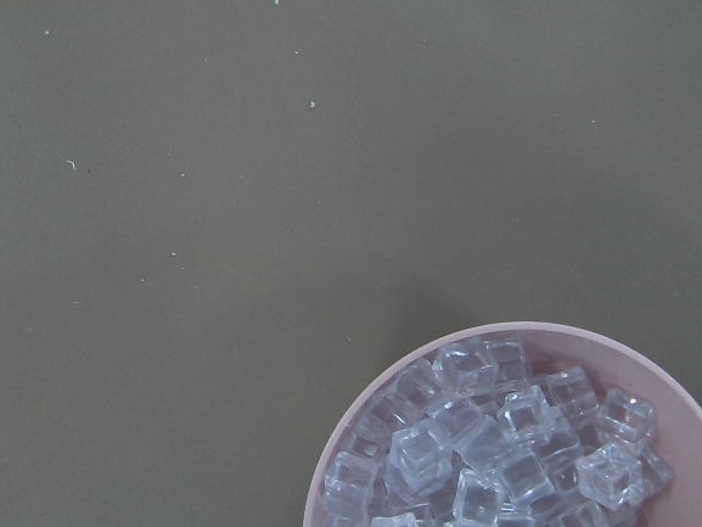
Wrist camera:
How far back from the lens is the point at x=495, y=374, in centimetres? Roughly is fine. Roughly 28 centimetres
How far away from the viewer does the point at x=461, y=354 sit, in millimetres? Roughly 274 millimetres
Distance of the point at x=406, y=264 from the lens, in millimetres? Roughly 350 millimetres
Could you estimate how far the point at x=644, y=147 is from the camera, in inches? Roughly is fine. Roughly 14 inches
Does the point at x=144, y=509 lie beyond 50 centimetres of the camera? No
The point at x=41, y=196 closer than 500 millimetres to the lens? Yes
